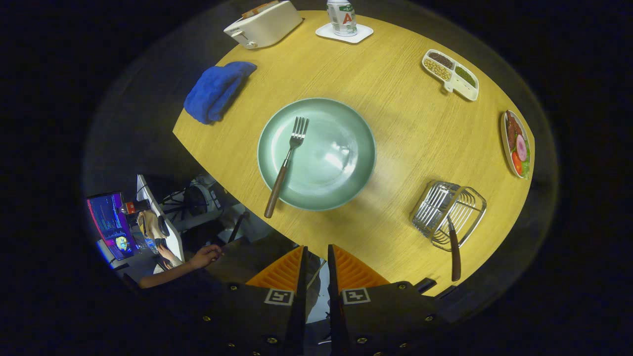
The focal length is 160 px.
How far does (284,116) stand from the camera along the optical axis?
0.256 m

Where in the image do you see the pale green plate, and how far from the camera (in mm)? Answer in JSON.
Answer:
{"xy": [341, 188], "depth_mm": 263}

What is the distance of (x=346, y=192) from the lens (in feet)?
0.841

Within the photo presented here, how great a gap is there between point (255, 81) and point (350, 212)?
1.259 ft

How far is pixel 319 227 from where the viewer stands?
292mm

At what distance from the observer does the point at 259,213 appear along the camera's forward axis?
1.027 feet

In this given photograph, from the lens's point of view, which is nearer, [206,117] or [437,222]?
[437,222]

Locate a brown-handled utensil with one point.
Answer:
(454, 249)

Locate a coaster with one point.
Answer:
(363,32)

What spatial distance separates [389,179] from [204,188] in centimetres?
133.0

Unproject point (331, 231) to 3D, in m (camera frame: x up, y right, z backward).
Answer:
(-0.099, 0.020, -0.289)

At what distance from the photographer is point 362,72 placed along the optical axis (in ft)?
0.788

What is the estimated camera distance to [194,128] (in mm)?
321

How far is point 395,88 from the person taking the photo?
234 mm

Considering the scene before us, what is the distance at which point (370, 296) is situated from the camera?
0.201 feet

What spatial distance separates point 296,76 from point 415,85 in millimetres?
246

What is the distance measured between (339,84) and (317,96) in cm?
5.2

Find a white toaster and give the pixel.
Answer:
(264,23)

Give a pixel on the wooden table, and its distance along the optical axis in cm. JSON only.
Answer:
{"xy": [395, 123], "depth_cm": 24.5}

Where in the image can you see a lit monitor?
(110, 221)

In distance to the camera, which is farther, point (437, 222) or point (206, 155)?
point (206, 155)

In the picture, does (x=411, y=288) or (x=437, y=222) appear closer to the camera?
(x=411, y=288)

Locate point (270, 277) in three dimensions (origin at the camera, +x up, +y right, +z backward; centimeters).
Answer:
(-7.0, -3.3, -8.7)
